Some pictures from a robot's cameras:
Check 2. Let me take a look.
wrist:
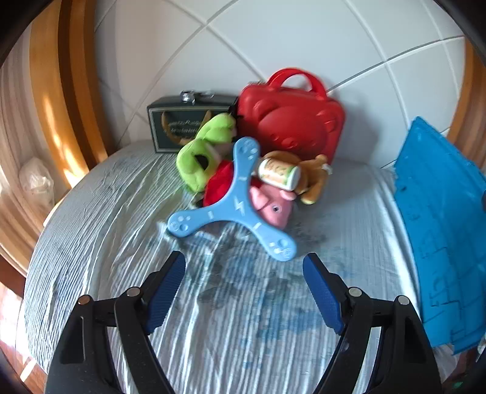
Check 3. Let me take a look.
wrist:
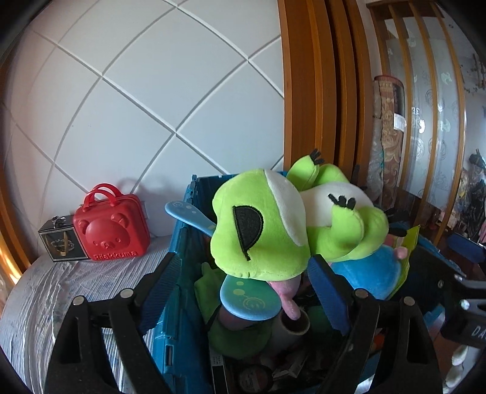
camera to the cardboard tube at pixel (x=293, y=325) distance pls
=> 200 millimeters
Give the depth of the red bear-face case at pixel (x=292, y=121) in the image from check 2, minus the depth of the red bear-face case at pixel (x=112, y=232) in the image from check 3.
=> -136 millimeters
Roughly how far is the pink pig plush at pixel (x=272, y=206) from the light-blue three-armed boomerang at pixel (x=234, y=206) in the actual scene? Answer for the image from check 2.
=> 70 millimeters
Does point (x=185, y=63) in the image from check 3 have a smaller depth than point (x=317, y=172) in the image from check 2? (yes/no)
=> No
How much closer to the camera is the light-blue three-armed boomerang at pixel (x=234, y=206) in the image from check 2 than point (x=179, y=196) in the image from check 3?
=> 395 millimeters
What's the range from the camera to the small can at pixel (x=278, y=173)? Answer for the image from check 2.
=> 344 millimeters
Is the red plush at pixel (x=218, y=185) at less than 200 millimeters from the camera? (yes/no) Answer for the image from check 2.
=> No
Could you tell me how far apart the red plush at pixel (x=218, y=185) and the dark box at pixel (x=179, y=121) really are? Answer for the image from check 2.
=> 262 millimeters
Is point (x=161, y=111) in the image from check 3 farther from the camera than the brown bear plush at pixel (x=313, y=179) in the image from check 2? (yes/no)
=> Yes
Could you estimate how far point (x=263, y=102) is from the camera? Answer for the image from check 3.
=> 677 millimeters
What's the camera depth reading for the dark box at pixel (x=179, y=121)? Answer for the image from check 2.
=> 475 millimeters
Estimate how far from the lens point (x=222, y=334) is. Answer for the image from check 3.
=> 193 millimeters
